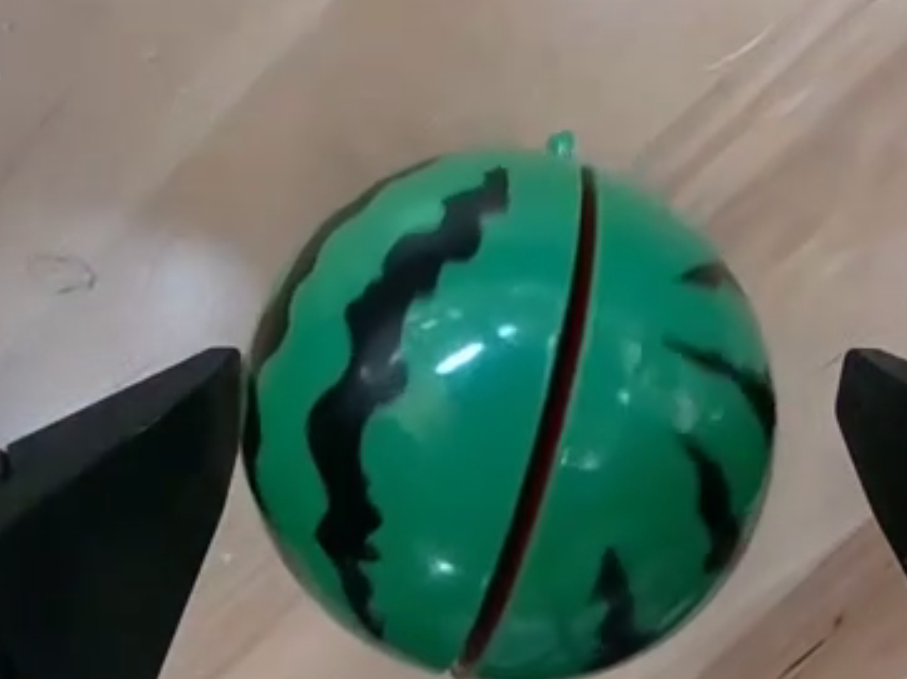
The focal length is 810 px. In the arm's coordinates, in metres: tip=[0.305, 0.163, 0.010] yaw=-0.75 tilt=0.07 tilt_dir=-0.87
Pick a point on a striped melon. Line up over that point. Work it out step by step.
Striped melon: at (512, 417)
Spot straight below the gripper: (561, 393)
Offset right in the image ~ -0.009 m
Offset up in the image ~ 0.011 m (measured parallel to the ground, though from here the point appears below the landing spot)
Image right, in the arm's axes = (cos(yaw), sin(yaw)) = (cos(-0.75), sin(-0.75)) = (0.732, -0.682)
Image up, in the arm's axes = (-sin(yaw), cos(yaw)) = (0.682, 0.732)
Move = offset right * image right + offset up * image up = -0.009 * (0.732, -0.682) + 0.011 * (0.682, 0.732) = (0.001, 0.014) m
Goal = tip + move = (0.305, 0.163) + (0.001, 0.014) = (0.306, 0.177) m
Distance to move = sqrt(0.001**2 + 0.014**2) = 0.014 m
Lined up before moving (within 0.02 m)? 0.014 < 0.02, so yes
